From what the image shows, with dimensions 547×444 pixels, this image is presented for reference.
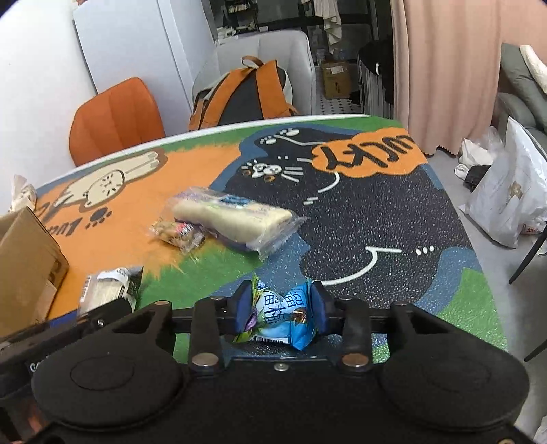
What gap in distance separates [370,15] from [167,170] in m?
3.126

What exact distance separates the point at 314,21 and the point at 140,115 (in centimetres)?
251.7

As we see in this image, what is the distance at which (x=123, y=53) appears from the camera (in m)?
0.790

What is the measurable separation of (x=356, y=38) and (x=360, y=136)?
2.986 m

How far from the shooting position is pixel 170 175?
0.352m

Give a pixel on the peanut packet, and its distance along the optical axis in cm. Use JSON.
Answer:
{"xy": [177, 234], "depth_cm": 22.4}

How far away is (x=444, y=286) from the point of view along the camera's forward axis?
0.160 m

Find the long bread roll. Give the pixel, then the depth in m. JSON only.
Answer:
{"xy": [231, 219], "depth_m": 0.208}

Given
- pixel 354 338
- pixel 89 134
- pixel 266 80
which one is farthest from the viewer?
pixel 89 134

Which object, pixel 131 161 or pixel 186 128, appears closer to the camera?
pixel 131 161

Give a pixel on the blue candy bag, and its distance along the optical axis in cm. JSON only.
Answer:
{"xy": [284, 316], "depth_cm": 12.3}

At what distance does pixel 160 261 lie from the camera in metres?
0.229

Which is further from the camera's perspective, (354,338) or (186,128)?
(186,128)

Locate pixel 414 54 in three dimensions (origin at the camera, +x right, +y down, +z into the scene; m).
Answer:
(0.742, -0.943, 1.032)

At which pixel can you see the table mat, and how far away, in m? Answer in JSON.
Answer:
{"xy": [376, 221], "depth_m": 0.219}

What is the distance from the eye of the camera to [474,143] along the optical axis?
131.9 cm

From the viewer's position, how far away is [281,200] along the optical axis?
0.859 ft

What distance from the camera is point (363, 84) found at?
4.892 ft

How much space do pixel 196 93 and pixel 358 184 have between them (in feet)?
2.613

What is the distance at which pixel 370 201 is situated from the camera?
23.8 centimetres

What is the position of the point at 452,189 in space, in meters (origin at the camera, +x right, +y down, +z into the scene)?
(1.008, -0.209, 1.241)
